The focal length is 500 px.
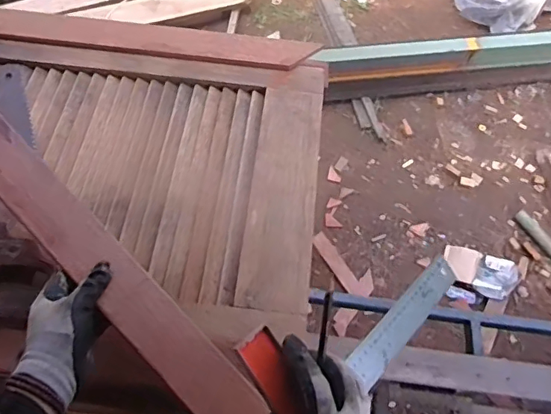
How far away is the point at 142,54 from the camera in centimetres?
87.6

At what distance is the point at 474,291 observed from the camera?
7.024 feet

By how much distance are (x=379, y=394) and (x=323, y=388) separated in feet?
3.766

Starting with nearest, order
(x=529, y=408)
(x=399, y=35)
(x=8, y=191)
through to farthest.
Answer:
(x=8, y=191)
(x=529, y=408)
(x=399, y=35)

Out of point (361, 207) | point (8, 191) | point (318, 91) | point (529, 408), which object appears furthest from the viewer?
point (361, 207)

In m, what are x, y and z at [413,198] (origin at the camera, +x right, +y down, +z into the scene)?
(0.641, -0.049, 2.359)

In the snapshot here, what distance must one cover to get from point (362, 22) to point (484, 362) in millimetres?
1954

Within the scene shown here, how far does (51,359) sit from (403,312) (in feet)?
1.237

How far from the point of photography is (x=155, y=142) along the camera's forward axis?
0.814 m

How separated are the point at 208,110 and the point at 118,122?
0.493 feet

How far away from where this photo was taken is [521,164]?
7.930 feet

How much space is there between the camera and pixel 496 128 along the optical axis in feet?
8.213

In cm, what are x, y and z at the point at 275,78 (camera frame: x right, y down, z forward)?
(-0.1, -22.9, 86.8)

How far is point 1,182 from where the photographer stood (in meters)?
0.603

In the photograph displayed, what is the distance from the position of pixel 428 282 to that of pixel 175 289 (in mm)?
336

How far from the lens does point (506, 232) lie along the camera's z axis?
7.567 ft

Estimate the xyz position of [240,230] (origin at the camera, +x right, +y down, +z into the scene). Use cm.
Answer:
(-5.2, 3.1, 74.7)

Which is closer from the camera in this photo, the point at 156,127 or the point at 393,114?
the point at 156,127

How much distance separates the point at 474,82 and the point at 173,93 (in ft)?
7.001

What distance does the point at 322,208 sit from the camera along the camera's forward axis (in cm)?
236.2

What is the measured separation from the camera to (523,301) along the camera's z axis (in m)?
2.191

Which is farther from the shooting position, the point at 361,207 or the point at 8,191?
the point at 361,207

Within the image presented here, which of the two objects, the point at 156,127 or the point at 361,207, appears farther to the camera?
the point at 361,207
